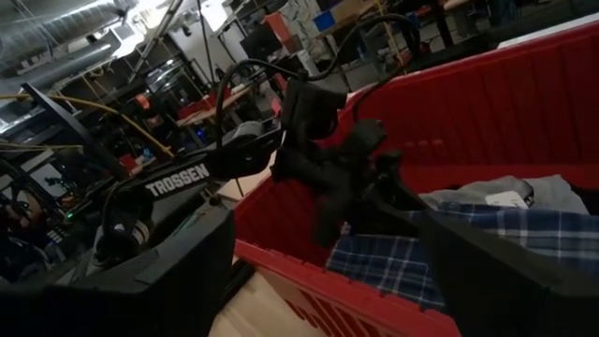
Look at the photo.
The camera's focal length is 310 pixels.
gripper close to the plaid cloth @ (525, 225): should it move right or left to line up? Right.
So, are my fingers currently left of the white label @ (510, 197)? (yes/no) Yes.
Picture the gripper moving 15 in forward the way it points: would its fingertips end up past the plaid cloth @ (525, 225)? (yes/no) Yes.
